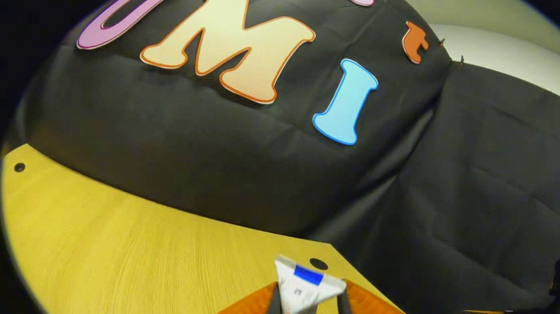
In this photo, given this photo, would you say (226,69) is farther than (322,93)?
No

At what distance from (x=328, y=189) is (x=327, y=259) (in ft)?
0.80

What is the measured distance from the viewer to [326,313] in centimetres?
28.2

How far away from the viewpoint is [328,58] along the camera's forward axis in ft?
1.84

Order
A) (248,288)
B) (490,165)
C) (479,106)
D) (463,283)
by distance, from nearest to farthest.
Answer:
1. (248,288)
2. (463,283)
3. (490,165)
4. (479,106)

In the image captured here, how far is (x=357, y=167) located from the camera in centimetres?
65.0

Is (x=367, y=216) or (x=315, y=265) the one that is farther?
(x=367, y=216)

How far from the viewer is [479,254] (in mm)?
380

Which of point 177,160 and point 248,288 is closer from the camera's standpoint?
point 248,288

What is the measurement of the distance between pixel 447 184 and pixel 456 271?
13.52 inches

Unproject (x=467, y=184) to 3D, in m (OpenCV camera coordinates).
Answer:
(0.607, 0.072, 0.492)

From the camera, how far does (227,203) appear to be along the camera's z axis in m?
0.53

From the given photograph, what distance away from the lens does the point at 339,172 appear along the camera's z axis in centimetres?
62.9

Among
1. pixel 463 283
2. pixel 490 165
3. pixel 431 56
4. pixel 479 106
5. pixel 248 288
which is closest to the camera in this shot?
pixel 248 288

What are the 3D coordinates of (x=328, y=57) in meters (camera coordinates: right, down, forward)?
(0.127, -0.343, 0.559)

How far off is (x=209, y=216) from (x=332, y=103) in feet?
1.59

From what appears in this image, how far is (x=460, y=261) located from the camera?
1.328 ft

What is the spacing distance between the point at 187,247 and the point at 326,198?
17.34 inches

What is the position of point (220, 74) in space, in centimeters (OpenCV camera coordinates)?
(-14.6, -22.6, 46.2)

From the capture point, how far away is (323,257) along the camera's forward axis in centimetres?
52.6

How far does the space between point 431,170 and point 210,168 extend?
72.0cm

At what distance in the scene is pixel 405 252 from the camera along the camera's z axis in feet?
1.83

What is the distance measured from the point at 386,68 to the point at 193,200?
0.77 m
